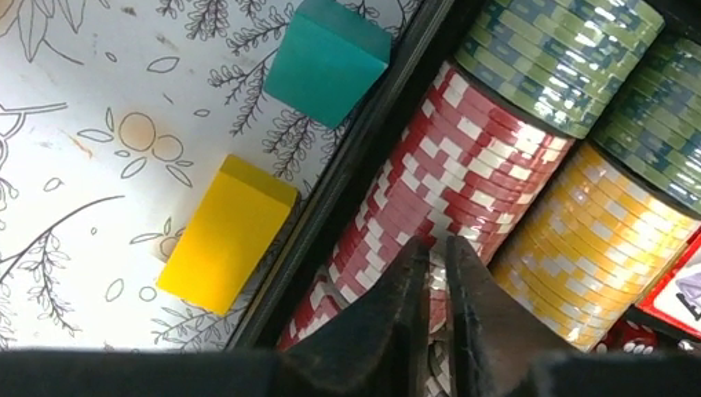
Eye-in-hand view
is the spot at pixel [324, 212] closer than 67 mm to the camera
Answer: no
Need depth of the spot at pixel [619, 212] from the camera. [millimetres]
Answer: 144 mm
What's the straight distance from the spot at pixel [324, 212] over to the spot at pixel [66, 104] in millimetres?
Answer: 91 mm
